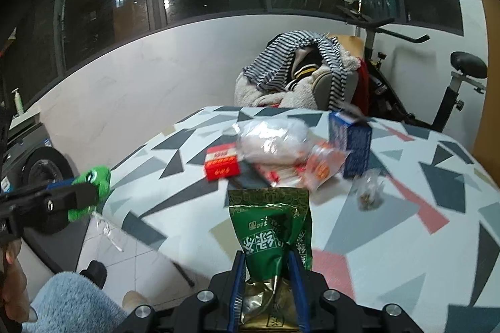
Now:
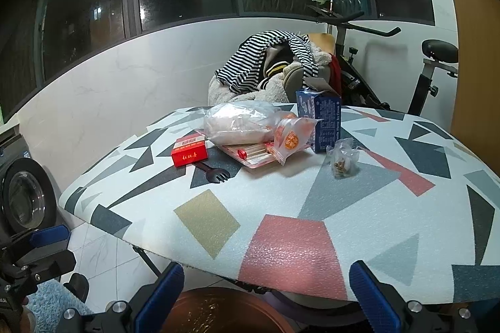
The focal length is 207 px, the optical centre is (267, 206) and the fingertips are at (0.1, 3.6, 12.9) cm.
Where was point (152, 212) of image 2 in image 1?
[188, 229]
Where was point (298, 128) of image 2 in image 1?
[330, 158]
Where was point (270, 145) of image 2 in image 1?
[302, 170]
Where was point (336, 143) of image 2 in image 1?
[364, 173]
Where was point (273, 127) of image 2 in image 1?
[306, 153]
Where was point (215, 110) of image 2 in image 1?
[249, 129]
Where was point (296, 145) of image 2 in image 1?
[327, 175]
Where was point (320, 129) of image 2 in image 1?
[350, 157]
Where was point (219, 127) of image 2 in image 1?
[252, 148]
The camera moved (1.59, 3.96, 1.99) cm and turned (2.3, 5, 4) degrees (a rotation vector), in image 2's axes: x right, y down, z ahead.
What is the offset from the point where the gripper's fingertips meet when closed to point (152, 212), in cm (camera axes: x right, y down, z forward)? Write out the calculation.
Match in image 1: (188, 229)
Lens distortion: large, but it mostly cancels out here
Corrected for the turn = (188, 229) rotated by (-2.3, -5, -4) degrees = (168, 245)
Parallax in y = 245 - 212 = 33 px
Pixels from centre = 245 - 206 = 39 px
Depth = (focal length * move down - pixels from centre * move ahead) / parallax = (207 * 3.96 - 39 * 1.99) / 33 = (819.72 - 77.61) / 33 = 742.11 / 33 = 22.5 cm
Right of the camera: about -14.0 cm
Down from the camera: about 0.7 cm
Offset = (right, down, depth) - fingertips = (-14.0, 0.7, 22.5) - (0.1, 3.6, 12.9) = (-14.1, -2.9, 9.6) cm
Is that point where the fingertips would close? no
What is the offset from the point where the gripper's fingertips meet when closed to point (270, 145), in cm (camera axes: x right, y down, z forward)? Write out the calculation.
Match in image 1: (302, 170)
Lens distortion: small
Corrected for the turn = (302, 170) rotated by (-2.3, -5, -4) degrees = (281, 177)
Parallax in y = 177 - 145 = 32 px
Pixels from centre = 177 - 206 = -29 px
Depth = (focal length * move down - pixels from centre * move ahead) / parallax = (207 * 3.96 - (-29) * 1.99) / 32 = (819.72 - (-57.71)) / 32 = 877.43 / 32 = 27.4 cm
Right of the camera: about 0.4 cm
Down from the camera: about -8.3 cm
Offset = (right, down, depth) - fingertips = (0.4, -8.3, 27.4) - (0.1, 3.6, 12.9) = (0.3, -11.9, 14.5) cm
Is that point where the fingertips would close? no
